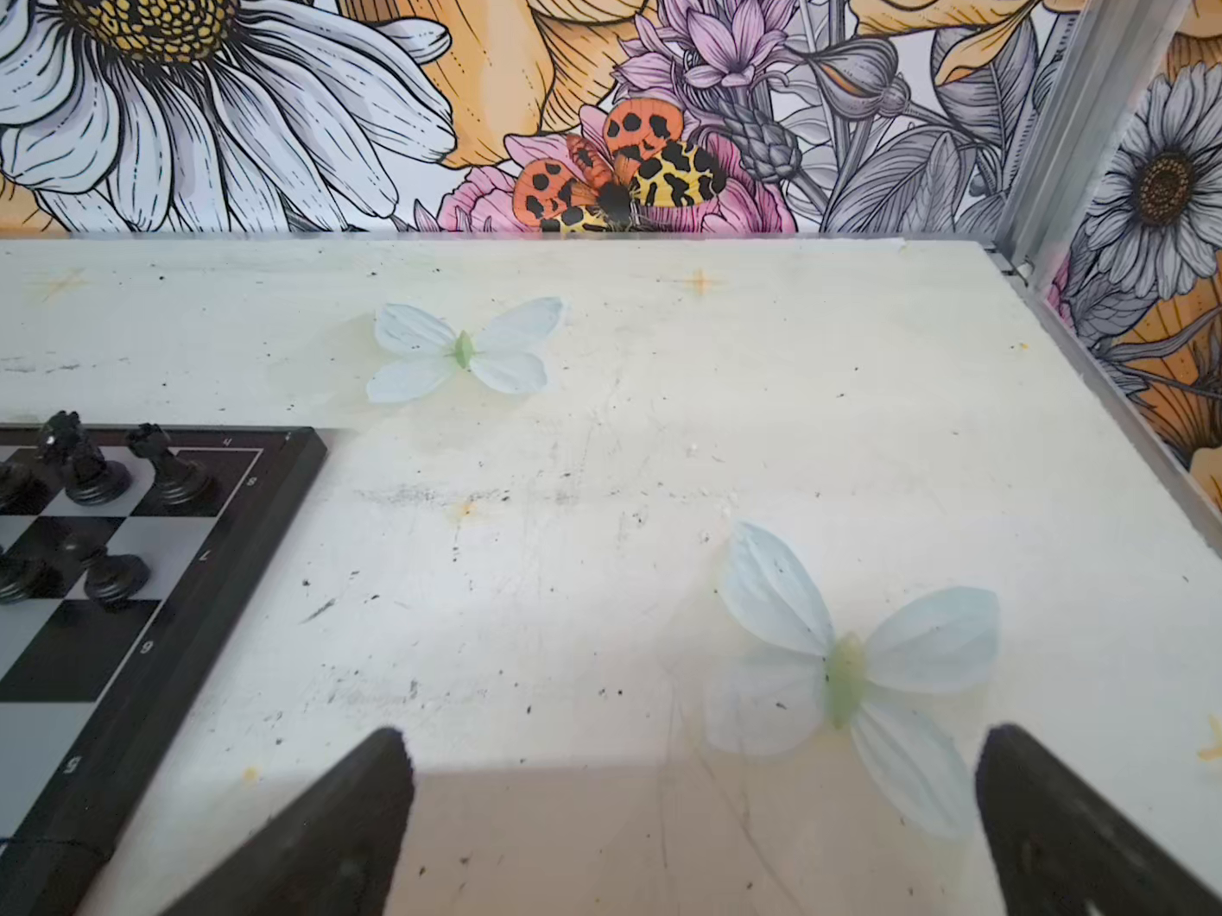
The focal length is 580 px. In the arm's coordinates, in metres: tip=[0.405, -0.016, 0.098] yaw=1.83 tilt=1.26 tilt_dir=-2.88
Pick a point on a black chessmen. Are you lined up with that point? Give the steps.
Black chessmen: pixel (92, 478)
Spot straight below the gripper: (684, 885)
Gap right in the image ≈ -0.221 m
Gap up in the image ≈ 0.111 m
Image right, in the arm's axes = (cos(yaw), sin(yaw)) = (cos(1.83), sin(1.83)) = (-0.256, 0.967)
Image up, in the arm's axes = (-sin(yaw), cos(yaw)) = (-0.967, -0.256)
Move = gap right * image right + gap up * image up = -0.221 * (-0.256, 0.967) + 0.111 * (-0.967, -0.256) = (-0.051, -0.242) m
Target = tip + move = (0.405, -0.016) + (-0.051, -0.242) = (0.354, -0.258) m
Length of the move = sqrt((-0.051)^2 + (-0.242)^2) = 0.247 m
Lined up (within 0.02 m)? 0.247 >= 0.02, so no
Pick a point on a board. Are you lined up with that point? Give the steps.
Board: pixel (34, 694)
Spot straight below the gripper: (684, 885)
Gap right in the image ≈ -0.193 m
Gap up in the image ≈ 0.041 m
Image right, in the arm's axes = (cos(yaw), sin(yaw)) = (cos(1.83), sin(1.83)) = (-0.256, 0.967)
Image up, in the arm's axes = (-sin(yaw), cos(yaw)) = (-0.967, -0.256)
Move = gap right * image right + gap up * image up = -0.193 * (-0.256, 0.967) + 0.041 * (-0.967, -0.256) = (0.010, -0.197) m
Target = tip + move = (0.405, -0.016) + (0.010, -0.197) = (0.415, -0.213) m
Length of the move = sqrt(0.010^2 + (-0.197)^2) = 0.197 m
Lined up (within 0.02 m)? 0.197 >= 0.02, so no
